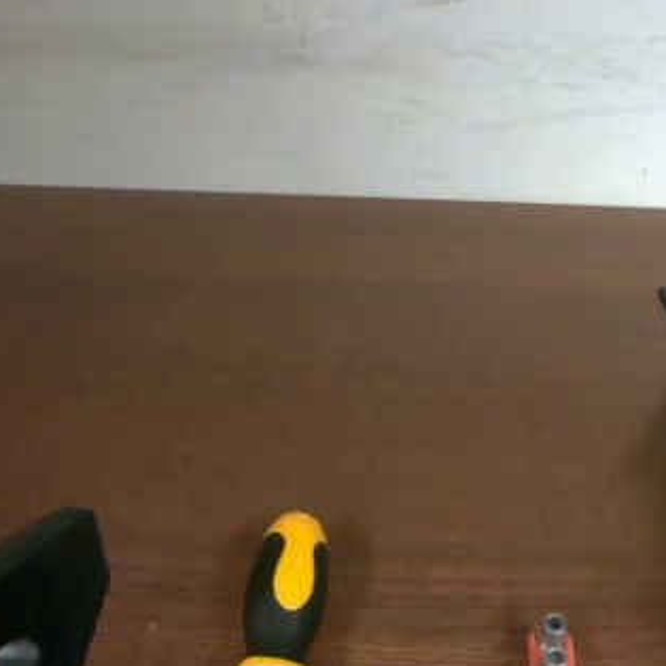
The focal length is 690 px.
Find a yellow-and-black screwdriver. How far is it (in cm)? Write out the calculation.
Position in the image: (289, 577)
Edges: (246, 589), (323, 605)
Size in pixels = sqrt((323 - 246)^2 + (605 - 589)^2) = 79 px
Real size ≈ 2.8 cm
Depth = focal length * real size / size in pixels = 690 * 2.8 / 79 = 24.5 cm
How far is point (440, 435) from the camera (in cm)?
36.2
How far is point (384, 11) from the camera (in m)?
0.550
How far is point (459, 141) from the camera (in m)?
0.600
